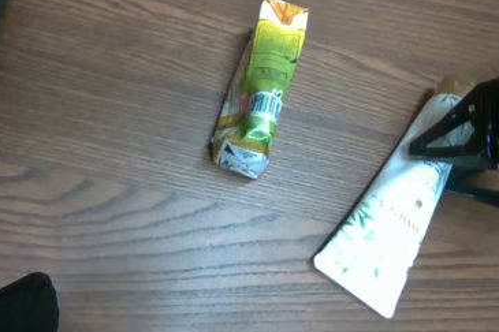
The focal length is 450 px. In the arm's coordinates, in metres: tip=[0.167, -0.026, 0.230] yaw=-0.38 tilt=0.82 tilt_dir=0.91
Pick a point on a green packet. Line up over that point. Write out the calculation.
Green packet: at (245, 131)
Where the gripper would land: (180, 291)
Error right in the image: about 0.032 m
Error up in the image: about 0.108 m
Image right, in the arm's axes = (cos(yaw), sin(yaw)) = (cos(-0.38), sin(-0.38)) = (0.929, -0.371)
Image up, in the arm's axes = (-sin(yaw), cos(yaw)) = (0.371, 0.929)
Move = error right * image right + error up * image up = 0.032 * (0.929, -0.371) + 0.108 * (0.371, 0.929) = (0.070, 0.088) m
Goal = tip + move = (0.167, -0.026) + (0.070, 0.088) = (0.237, 0.062) m
Distance to move = sqrt(0.070^2 + 0.088^2) = 0.112 m
Lined up before moving (within 0.02 m)? 0.112 >= 0.02, so no
